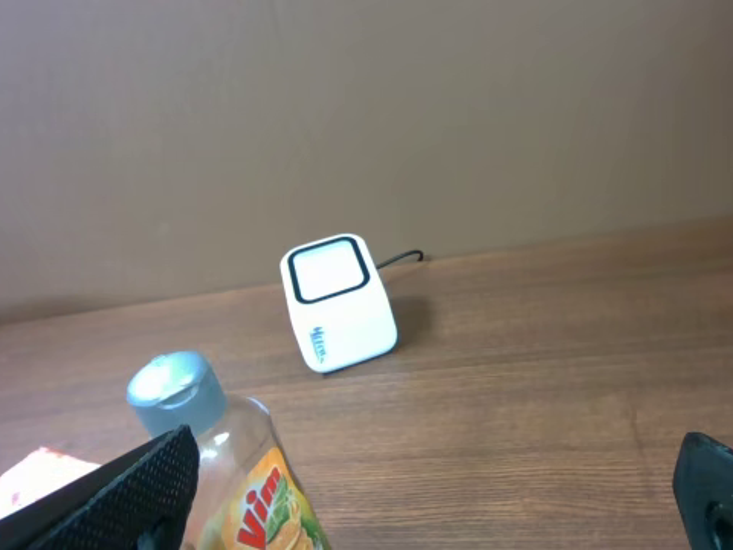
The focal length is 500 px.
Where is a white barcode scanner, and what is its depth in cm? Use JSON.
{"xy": [341, 315], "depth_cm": 44.7}
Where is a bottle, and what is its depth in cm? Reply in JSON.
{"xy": [249, 511], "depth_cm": 20.6}
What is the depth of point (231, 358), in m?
0.525
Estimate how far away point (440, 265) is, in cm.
62.7
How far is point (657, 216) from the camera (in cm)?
59.8
